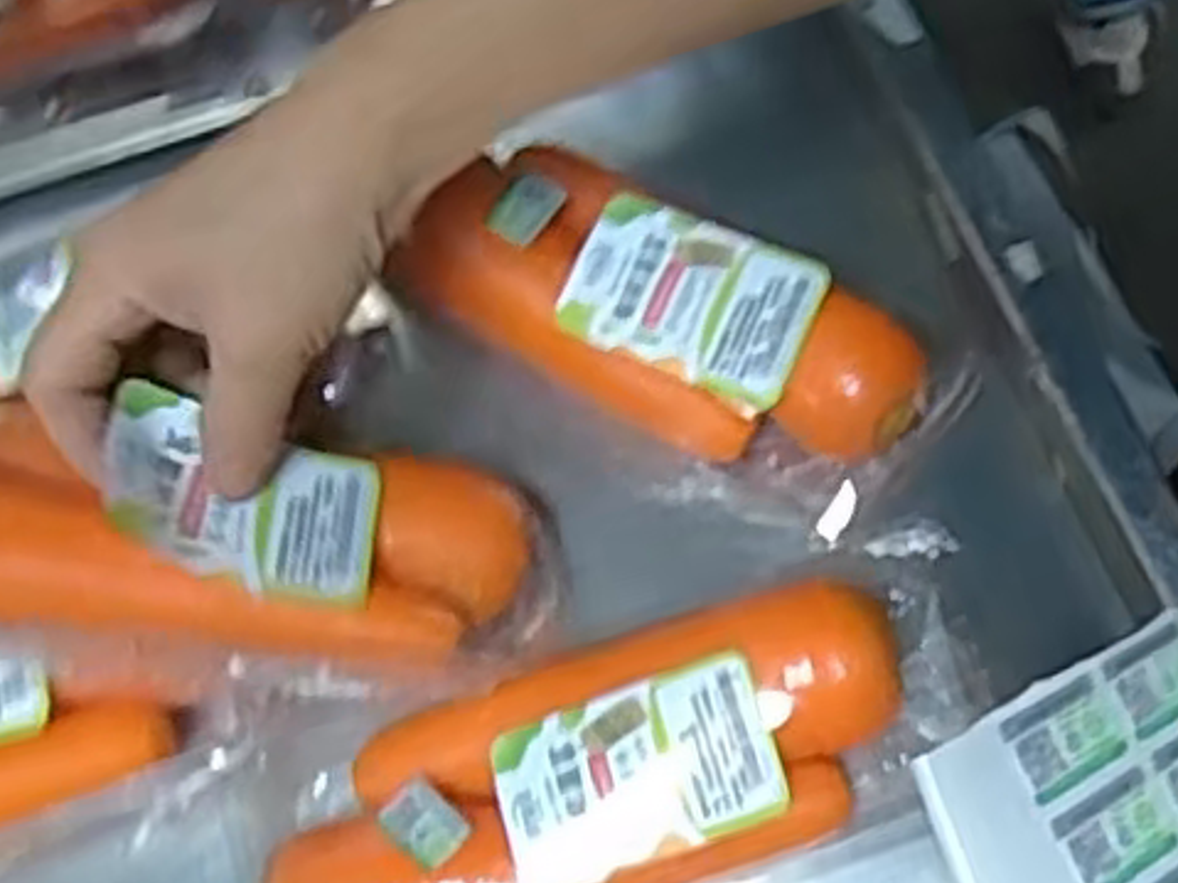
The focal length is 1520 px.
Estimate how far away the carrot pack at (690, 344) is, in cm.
51.1
